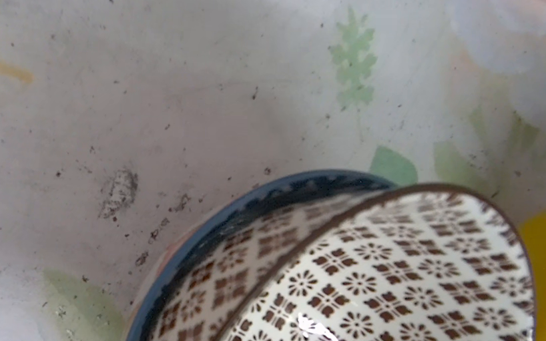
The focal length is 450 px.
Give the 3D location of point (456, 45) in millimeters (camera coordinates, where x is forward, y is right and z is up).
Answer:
(229, 72, 47)

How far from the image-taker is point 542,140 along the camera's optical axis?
26.3cm

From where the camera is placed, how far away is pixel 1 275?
0.129 meters

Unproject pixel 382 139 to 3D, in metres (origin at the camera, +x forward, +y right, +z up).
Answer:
(0.212, 0.042, 0.010)

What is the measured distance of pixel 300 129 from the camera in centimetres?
18.9

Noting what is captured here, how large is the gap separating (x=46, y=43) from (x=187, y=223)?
75 millimetres

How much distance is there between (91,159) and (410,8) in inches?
5.58

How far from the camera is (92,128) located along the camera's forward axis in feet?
0.476

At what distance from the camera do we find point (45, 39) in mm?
136

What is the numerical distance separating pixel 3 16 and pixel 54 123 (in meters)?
0.033

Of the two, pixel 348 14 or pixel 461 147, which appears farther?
pixel 461 147

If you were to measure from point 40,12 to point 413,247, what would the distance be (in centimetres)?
12.9

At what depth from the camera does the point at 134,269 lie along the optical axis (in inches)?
6.08

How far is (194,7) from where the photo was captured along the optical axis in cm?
16.4

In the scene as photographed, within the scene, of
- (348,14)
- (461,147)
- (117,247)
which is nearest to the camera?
(117,247)

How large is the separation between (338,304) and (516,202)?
0.460ft

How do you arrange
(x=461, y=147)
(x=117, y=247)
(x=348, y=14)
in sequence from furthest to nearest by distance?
(x=461, y=147), (x=348, y=14), (x=117, y=247)

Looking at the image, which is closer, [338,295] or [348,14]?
[338,295]

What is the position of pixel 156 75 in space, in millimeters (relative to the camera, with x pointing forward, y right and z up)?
(157, -41, 31)

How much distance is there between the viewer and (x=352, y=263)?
146 mm

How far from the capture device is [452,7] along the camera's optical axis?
0.742ft

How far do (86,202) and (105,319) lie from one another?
0.133 ft
